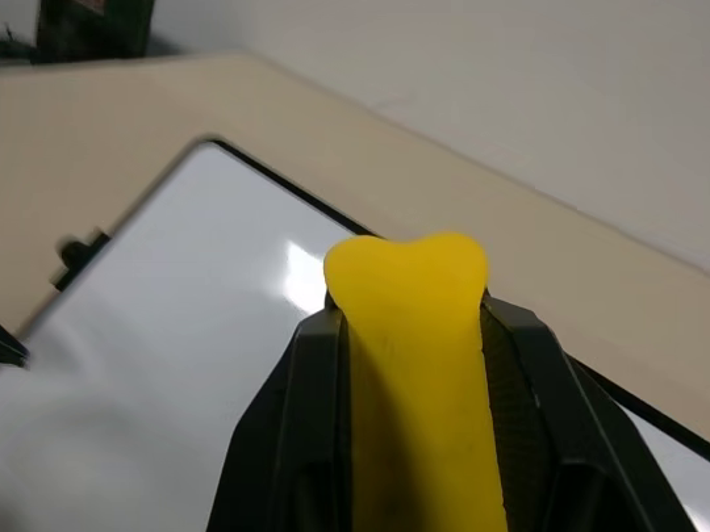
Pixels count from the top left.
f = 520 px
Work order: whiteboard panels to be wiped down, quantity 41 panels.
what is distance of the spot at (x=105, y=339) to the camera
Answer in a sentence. The estimated depth of the spot at (x=105, y=339) from the camera is 0.228m.
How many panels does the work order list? 41 panels
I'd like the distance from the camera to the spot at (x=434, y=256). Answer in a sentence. The spot at (x=434, y=256) sits 0.101m from the camera.
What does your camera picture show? A smooth yellow object is between the black fingers of my gripper, above a glossy white board with a black edge.
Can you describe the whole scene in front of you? My black gripper fingers are on either side of a yellow object with a rounded, slightly notched end. Beneath them is a shiny white board with a black border, lying on a beige surface. A pale wall is behind it, and a dark green object is partly visible in the top left corner.
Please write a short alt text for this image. A yellow object between black gripper fingers over a black-edged white board.
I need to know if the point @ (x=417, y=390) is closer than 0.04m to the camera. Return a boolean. False
